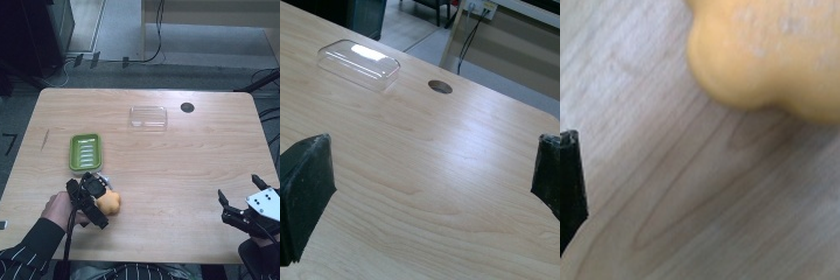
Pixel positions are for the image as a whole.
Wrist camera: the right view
1. What depth does the camera see the orange flower-shaped soap near <808, 19> at? Report lengths in centimetres.
I'd say 8.2 cm.
2. Checking: how far is pixel <579, 119> from my camera right now? Report lengths in centimetres.
I'd say 12.6 cm.
3. Distance between the orange flower-shaped soap near <808, 19> and pixel <576, 68> please
Report lengths in centimetres.
It's about 7.8 cm.
4. How far is pixel <579, 119> located from pixel <731, 119>? Report lengths in centimetres.
About 5.1 cm.
